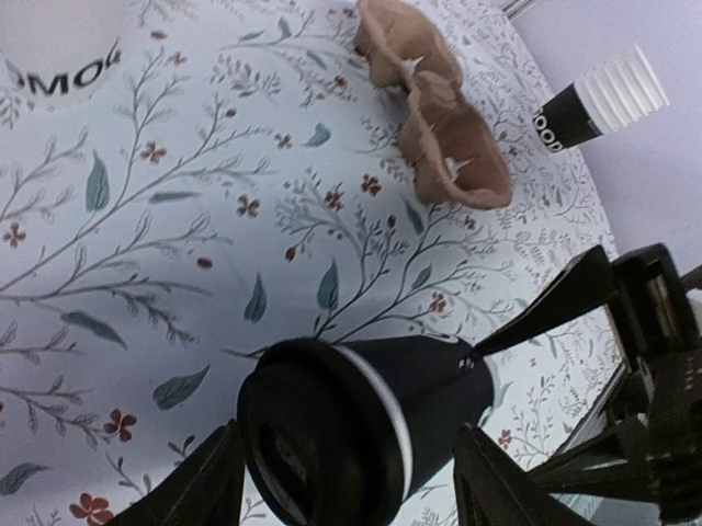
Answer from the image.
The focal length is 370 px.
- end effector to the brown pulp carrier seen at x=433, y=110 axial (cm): 23.1
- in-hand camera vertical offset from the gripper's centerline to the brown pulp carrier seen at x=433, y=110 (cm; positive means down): -7.4
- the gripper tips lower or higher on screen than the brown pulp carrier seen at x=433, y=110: lower
